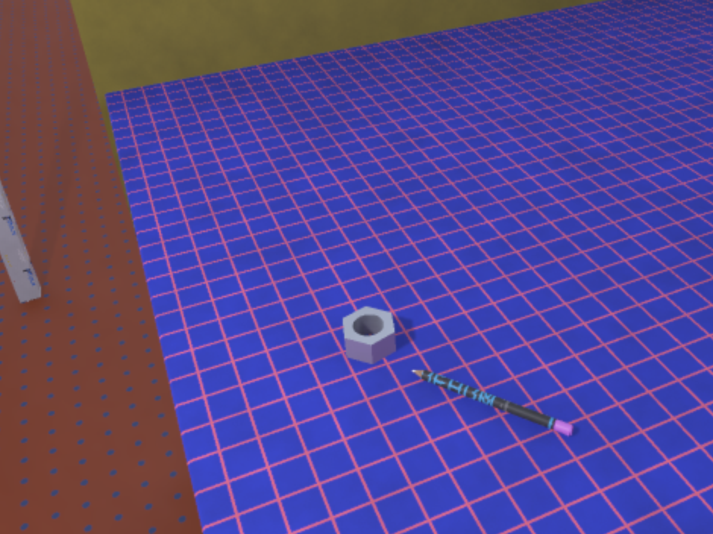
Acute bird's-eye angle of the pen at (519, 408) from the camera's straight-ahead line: 55°
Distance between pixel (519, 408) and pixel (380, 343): 11.5 centimeters
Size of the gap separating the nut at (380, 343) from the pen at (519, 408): 2.7 centimeters
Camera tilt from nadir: 52°
